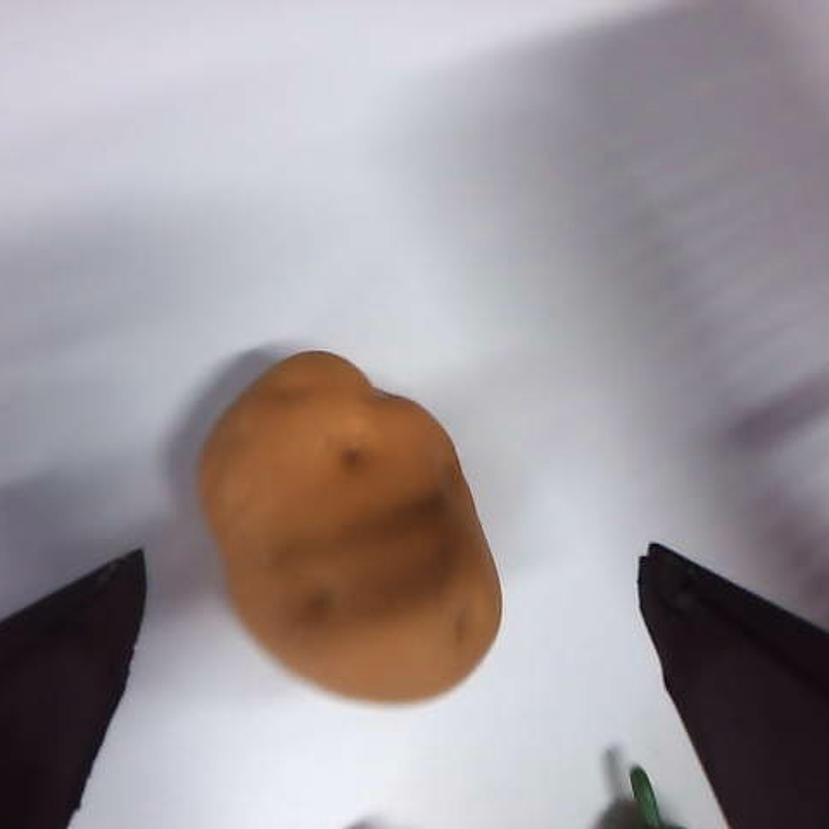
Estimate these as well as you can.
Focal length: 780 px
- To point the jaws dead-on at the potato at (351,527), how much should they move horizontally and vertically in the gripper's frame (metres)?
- 0.011 metres left and 0.021 metres down
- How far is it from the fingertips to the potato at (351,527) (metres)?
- roughly 0.059 metres
